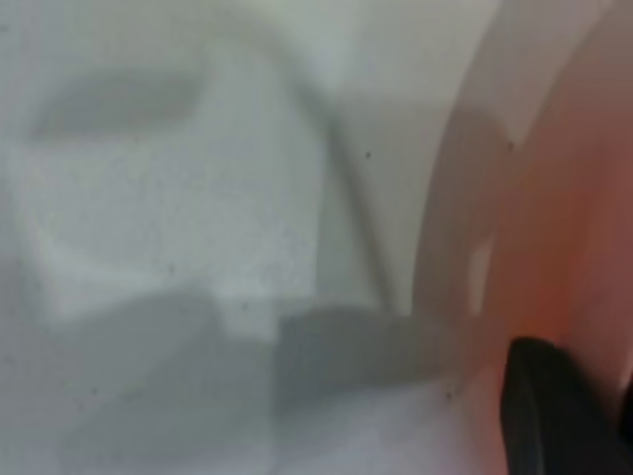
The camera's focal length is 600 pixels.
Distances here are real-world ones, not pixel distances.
The distance separating pixel (1, 347) and pixel (1, 187) is roughly 2 cm.
The picture puts pixel (1, 347) at a depth of 8 cm.
Pixel (1, 187) lies at roughly 8 cm from the camera.
